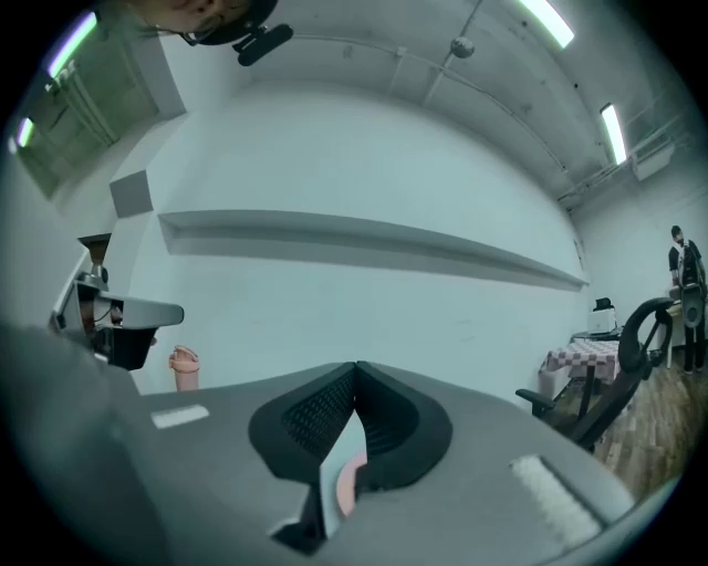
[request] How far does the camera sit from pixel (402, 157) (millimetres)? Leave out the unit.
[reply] 827
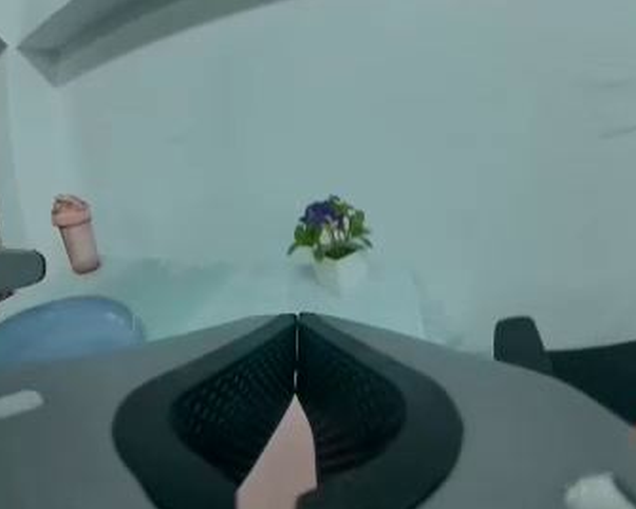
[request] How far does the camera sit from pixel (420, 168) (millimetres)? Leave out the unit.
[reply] 541
